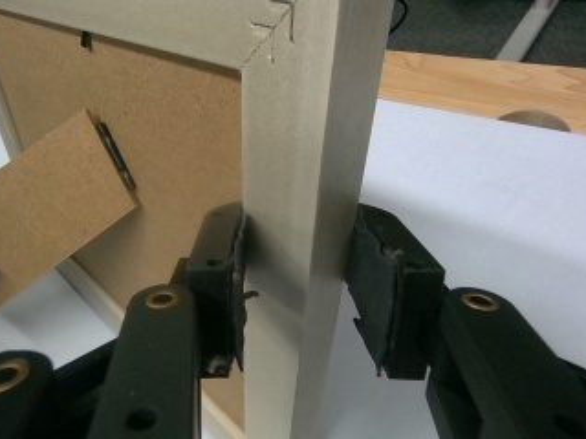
<question>Tell me how far into the scene the pale rail at (301, 183) sits, measured from the camera. No need to be exact.</question>
<answer>about 8 cm</answer>
<question>depth of the point at (480, 361)
No need to be exact.</question>
<answer>about 6 cm</answer>
<question>Need depth of the point at (264, 86) from the camera. No need to be exact.</question>
<answer>about 8 cm</answer>
<question>From this vantage point, how far off is the point at (33, 346)? No need to be exact.</question>
<answer>about 25 cm</answer>
<question>distance from camera to the point at (347, 139)? No need to be exact.</question>
<answer>about 8 cm</answer>
<question>Give the depth of the point at (213, 331) relative to the camera. No need to be exact.</question>
<answer>about 7 cm</answer>
